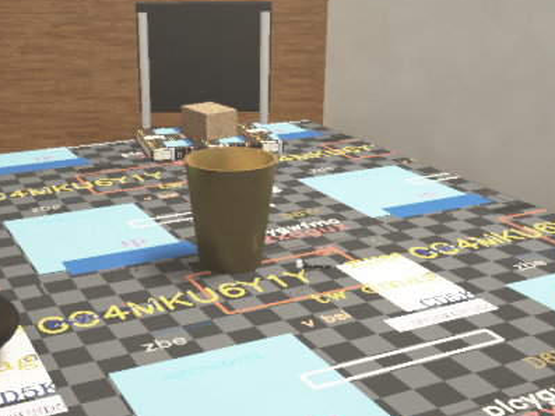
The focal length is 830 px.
camera range to pixel <298, 261>	27.6 inches
which farther the box at <208, 120> vs pixel <257, 197>	the box at <208, 120>
depth reading for the cup at <229, 205>	26.3 inches
dist pixel <298, 261> to the box at <208, 120>	16.3 inches
pixel <397, 310> depth value	25.1 inches
pixel <210, 235> observed depth	26.9 inches
sensor-to-pixel <213, 166> distance	28.5 inches
